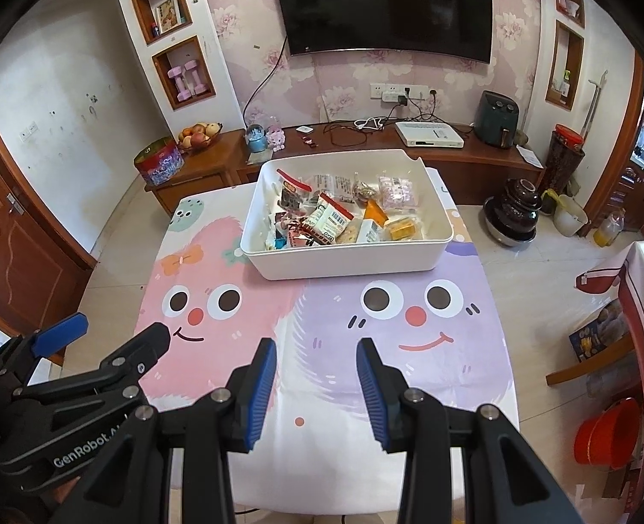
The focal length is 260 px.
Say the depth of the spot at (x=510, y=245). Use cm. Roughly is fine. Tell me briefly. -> The distance from the camera to the spot at (x=510, y=245) is 112 cm.
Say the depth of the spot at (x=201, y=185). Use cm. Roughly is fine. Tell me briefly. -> The distance from the camera to the spot at (x=201, y=185) is 110 cm.
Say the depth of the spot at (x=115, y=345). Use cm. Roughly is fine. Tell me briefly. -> The distance from the camera to the spot at (x=115, y=345) is 108 cm.
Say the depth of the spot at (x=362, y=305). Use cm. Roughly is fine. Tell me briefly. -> The distance from the camera to the spot at (x=362, y=305) is 38 cm.
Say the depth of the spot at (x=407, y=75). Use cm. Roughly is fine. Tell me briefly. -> The distance from the camera to the spot at (x=407, y=75) is 109 cm.
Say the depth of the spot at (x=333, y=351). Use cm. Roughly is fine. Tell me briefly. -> The distance from the camera to the spot at (x=333, y=351) is 34 cm.
